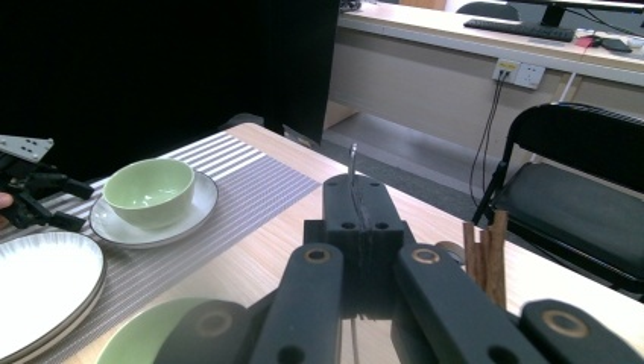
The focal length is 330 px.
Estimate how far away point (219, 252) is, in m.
0.466
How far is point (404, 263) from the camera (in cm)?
6.9
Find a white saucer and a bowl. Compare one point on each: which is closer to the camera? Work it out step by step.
White saucer: pixel (135, 238), depth ~ 46.7 cm
Bowl: pixel (148, 190), depth ~ 52.3 cm
Compare the depths: 46.7 < 52.3
Closer to the camera: white saucer
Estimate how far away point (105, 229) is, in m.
0.470
